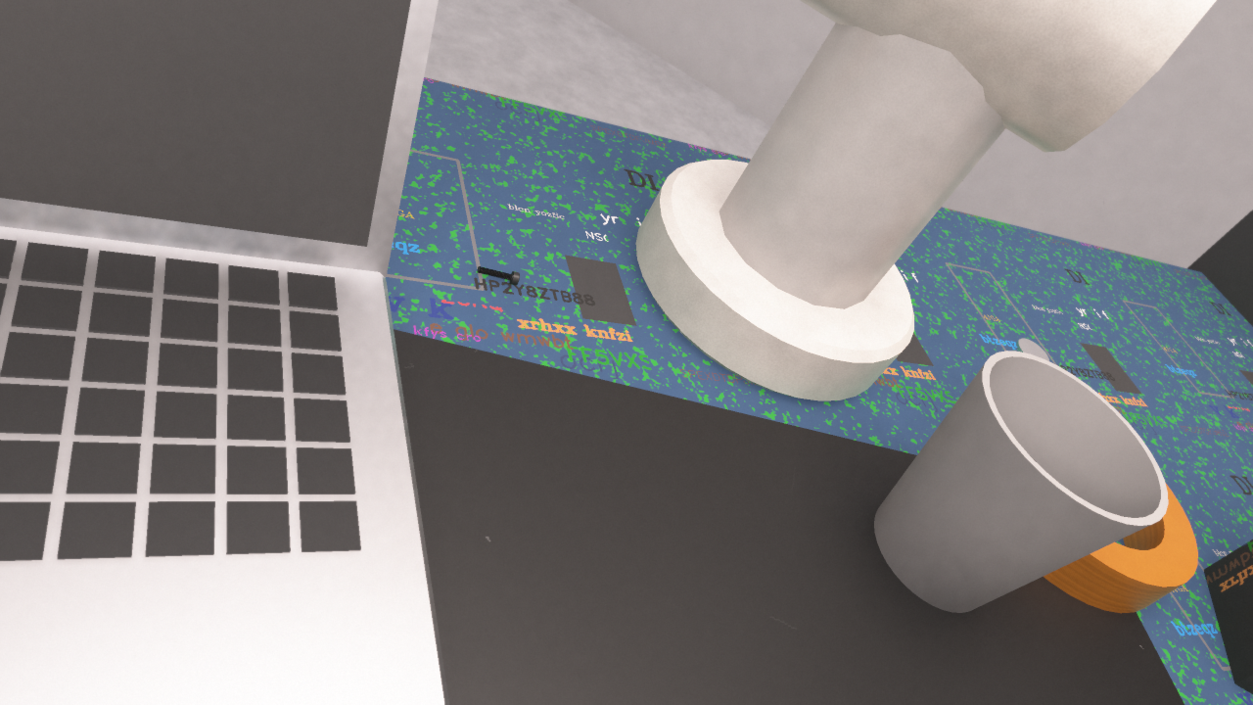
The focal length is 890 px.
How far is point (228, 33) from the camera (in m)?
0.278
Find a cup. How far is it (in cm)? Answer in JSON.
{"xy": [1001, 500], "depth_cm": 30.7}
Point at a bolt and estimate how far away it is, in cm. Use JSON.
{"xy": [500, 274], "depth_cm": 37.5}
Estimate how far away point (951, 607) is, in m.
0.350
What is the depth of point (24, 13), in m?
0.255
